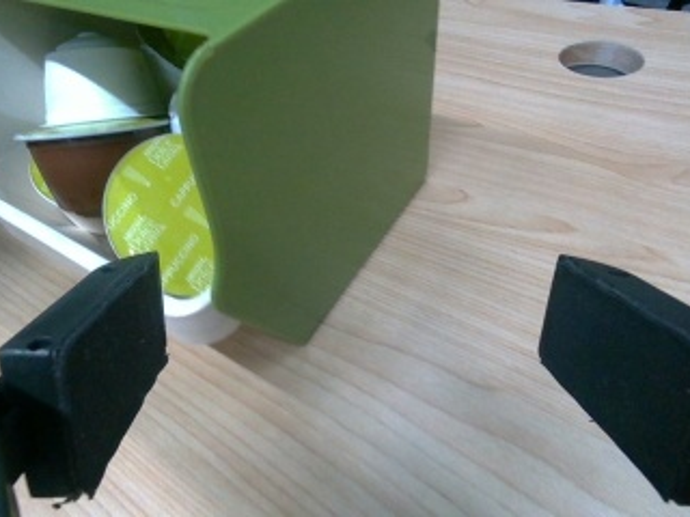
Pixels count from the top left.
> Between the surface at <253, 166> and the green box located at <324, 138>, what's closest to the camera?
The surface at <253, 166>
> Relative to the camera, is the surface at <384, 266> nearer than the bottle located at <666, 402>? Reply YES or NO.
I don't see the bottle anywhere in the frame.
